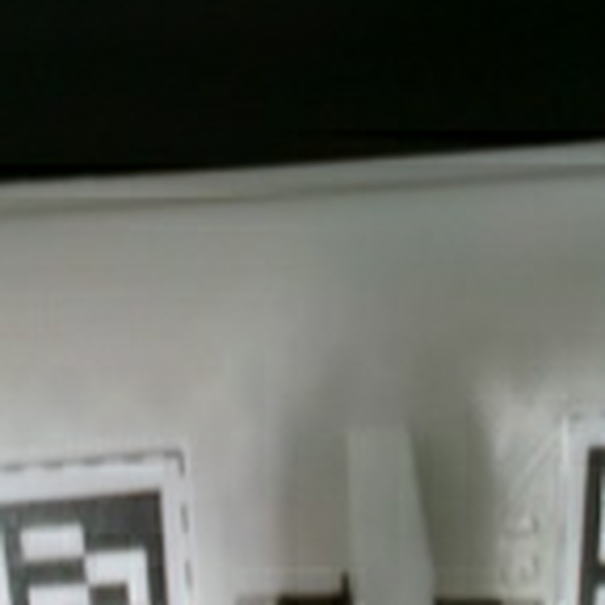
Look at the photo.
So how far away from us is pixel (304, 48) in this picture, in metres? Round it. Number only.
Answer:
0.09
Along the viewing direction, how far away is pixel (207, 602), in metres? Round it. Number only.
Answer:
0.08
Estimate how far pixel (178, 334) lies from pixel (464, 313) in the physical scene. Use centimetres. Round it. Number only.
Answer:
3
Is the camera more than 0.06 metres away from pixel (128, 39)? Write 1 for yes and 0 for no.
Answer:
1
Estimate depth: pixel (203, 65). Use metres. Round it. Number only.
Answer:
0.09
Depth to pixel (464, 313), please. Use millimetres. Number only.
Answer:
76
